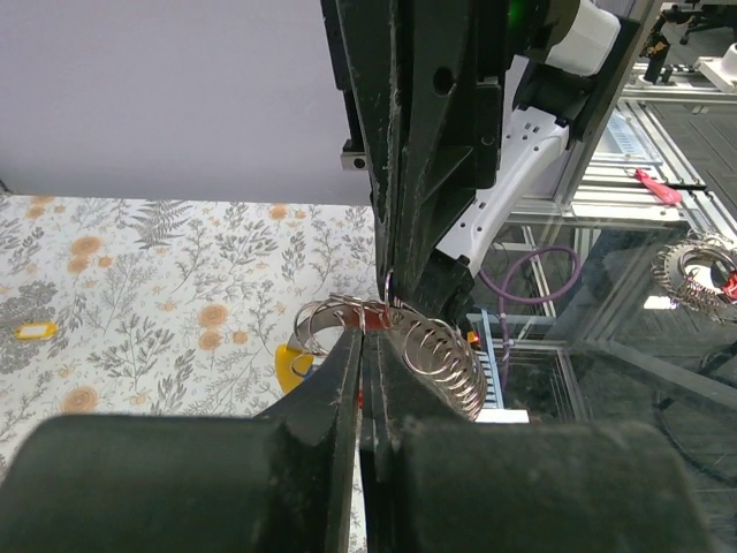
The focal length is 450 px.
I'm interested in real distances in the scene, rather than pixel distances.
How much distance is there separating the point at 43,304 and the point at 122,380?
0.631ft

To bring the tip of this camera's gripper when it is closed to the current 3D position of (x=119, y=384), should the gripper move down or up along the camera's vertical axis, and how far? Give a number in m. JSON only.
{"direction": "down", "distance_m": 0.105}

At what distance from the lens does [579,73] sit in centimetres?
46.0

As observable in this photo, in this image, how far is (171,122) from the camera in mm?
724

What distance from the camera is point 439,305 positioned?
477 mm

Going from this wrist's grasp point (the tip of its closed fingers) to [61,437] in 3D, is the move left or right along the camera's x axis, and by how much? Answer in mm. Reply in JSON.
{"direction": "left", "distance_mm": 19}

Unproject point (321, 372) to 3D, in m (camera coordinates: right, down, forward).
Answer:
(-0.011, 0.020, 0.101)

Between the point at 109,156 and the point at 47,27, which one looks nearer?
the point at 47,27

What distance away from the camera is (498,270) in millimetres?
686

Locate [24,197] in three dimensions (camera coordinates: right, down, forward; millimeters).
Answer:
(-603, -148, 770)

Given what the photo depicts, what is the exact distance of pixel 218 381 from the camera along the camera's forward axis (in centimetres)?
54.6

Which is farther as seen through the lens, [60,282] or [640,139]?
[640,139]

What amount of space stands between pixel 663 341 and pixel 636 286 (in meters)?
0.114

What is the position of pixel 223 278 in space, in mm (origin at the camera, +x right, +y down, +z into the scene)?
(-217, -6, 658)

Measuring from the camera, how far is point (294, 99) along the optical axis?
69.2cm

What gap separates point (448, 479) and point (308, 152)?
2.542ft

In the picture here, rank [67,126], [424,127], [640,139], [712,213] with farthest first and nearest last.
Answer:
[640,139]
[712,213]
[67,126]
[424,127]

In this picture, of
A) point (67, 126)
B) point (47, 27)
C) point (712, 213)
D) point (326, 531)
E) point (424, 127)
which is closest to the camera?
point (326, 531)

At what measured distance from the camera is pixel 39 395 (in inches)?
20.72

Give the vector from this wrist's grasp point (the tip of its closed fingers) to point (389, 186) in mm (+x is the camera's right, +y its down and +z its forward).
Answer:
(11, -54, 16)

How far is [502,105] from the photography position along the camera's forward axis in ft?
0.628

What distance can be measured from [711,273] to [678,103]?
0.614 meters

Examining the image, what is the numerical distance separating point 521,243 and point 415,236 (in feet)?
1.989

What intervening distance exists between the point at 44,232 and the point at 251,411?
49.1 cm

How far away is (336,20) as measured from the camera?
17.2 cm

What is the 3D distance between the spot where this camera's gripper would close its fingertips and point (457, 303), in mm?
350

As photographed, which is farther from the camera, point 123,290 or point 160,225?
point 160,225
